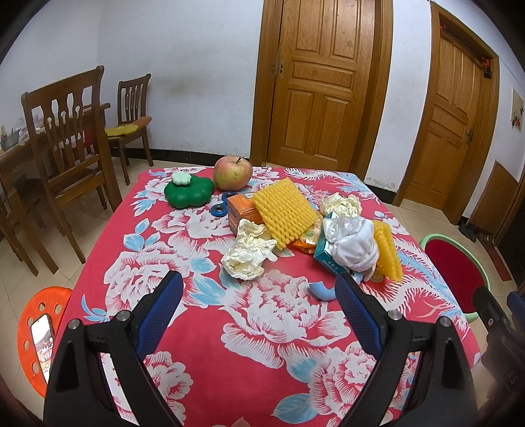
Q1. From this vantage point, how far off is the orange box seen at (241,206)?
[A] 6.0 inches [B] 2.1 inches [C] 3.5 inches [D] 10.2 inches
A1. D

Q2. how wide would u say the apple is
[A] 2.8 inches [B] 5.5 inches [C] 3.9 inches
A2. A

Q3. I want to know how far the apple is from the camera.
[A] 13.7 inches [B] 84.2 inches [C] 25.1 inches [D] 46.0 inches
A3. A

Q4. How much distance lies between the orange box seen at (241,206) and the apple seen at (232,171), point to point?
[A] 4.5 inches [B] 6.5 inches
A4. A

